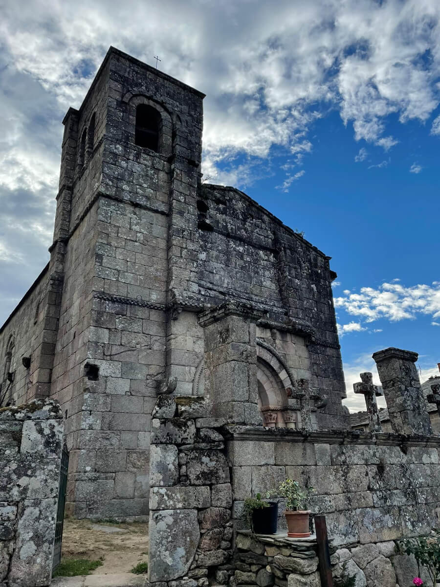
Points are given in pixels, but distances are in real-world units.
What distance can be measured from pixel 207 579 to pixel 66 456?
2010 mm

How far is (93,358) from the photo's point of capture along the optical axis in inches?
336

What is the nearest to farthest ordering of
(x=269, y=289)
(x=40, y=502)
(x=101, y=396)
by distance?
(x=40, y=502) < (x=101, y=396) < (x=269, y=289)

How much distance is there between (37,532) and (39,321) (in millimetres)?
8412

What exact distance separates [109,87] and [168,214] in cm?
357

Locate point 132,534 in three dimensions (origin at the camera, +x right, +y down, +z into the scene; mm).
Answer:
(-1303, 3595, 6680)

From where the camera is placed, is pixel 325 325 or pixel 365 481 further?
pixel 325 325

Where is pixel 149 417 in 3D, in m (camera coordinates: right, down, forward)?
(-1.36, 2.39, 8.66)

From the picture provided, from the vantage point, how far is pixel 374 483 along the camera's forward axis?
18.9 feet

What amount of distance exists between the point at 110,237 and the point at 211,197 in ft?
11.1

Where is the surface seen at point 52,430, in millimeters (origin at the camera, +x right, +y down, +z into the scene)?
(-1544, 1261, 4113)

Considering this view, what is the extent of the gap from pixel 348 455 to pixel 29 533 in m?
3.73

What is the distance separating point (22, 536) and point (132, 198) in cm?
782

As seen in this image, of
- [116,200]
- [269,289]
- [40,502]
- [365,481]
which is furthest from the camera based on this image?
[269,289]

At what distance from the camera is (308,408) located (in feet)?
26.1

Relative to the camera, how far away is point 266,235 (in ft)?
41.9

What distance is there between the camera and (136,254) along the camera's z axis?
9.91 metres

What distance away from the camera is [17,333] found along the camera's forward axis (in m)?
14.9

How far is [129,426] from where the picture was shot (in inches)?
333

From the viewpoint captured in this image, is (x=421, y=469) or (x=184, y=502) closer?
(x=184, y=502)

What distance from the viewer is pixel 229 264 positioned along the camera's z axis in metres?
11.4

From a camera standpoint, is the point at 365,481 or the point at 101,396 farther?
the point at 101,396

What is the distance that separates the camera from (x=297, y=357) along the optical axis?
1142 cm
